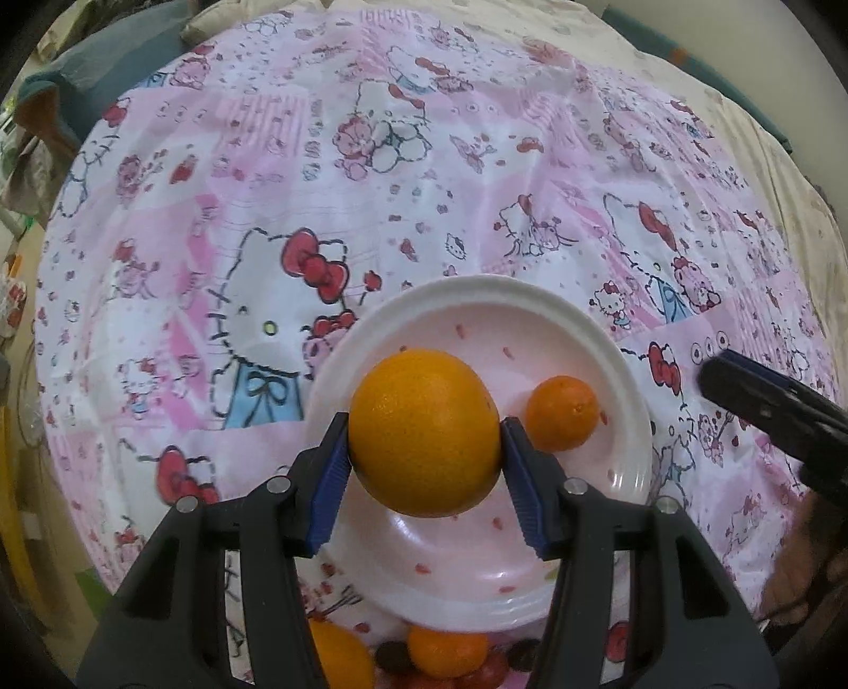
Q1. How broad is the large round orange at pixel x=422, y=424? No need to be exact.
A1. To grasp the large round orange at pixel x=422, y=424, the gripper must open about 49 mm.

Q2. What's the camera's distance to the large round orange at pixel x=422, y=424? No need to be exact.
A2. By my estimate, the large round orange at pixel x=422, y=424 is 94 mm from the camera.

Q3. the depth at the small orange at pixel x=561, y=420? No need to be exact.
A3. The z-distance from the camera to the small orange at pixel x=561, y=420 is 158 mm.

